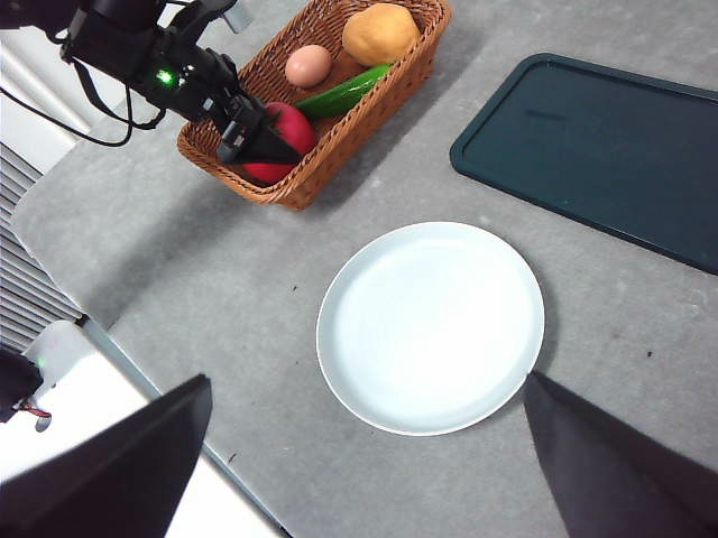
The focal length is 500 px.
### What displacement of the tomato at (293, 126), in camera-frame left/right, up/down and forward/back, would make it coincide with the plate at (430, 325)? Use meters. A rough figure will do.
0.12 meters to the right, 0.18 meters down and 0.07 meters back

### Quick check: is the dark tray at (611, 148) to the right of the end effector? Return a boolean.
True

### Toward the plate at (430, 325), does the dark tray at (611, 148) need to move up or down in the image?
Down

